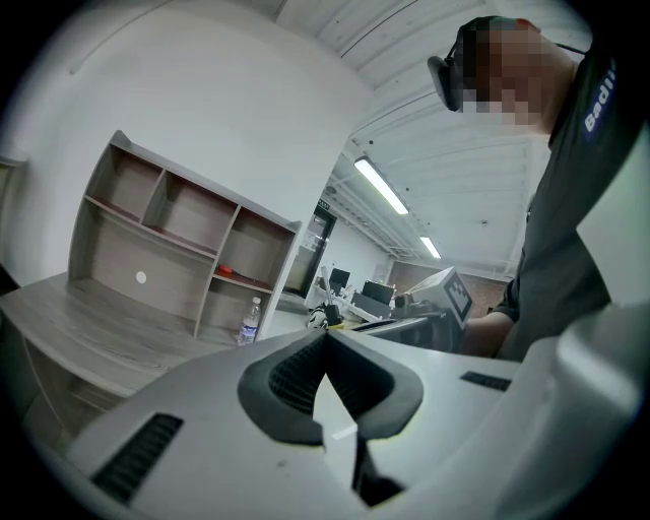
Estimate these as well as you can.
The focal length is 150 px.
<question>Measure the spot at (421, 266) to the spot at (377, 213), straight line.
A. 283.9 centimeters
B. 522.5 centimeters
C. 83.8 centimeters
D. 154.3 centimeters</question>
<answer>A</answer>
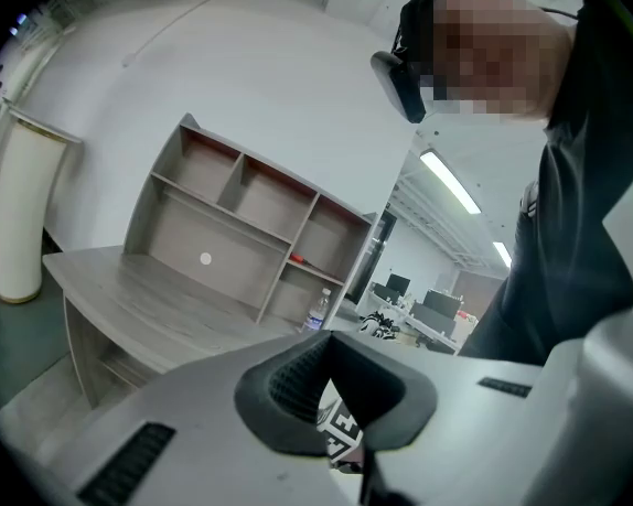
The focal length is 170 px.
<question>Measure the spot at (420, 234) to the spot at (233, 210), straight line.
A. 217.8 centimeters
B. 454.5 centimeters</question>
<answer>B</answer>
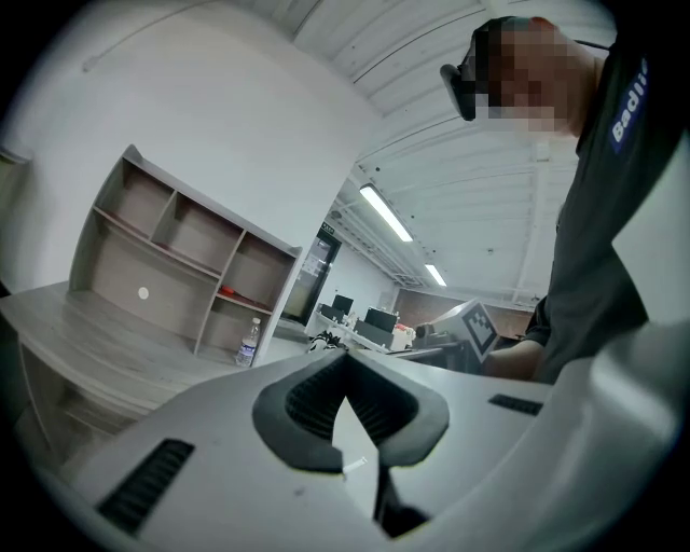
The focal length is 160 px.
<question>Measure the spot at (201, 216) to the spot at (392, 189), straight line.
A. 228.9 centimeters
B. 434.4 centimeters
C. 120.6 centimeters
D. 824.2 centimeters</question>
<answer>A</answer>
